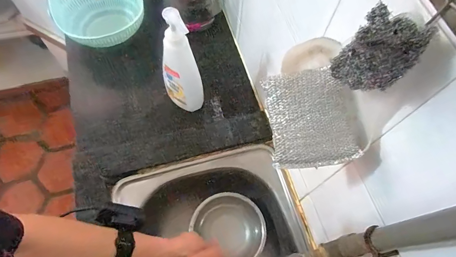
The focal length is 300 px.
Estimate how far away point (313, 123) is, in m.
0.335
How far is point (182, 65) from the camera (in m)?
0.596
